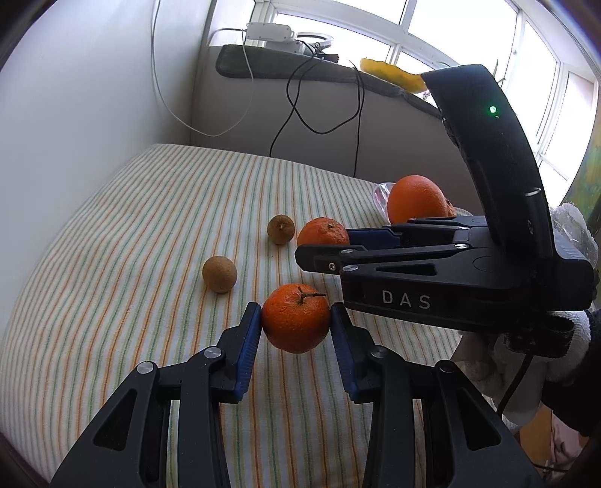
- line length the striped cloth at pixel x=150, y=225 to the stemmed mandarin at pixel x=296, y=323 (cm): 16.9
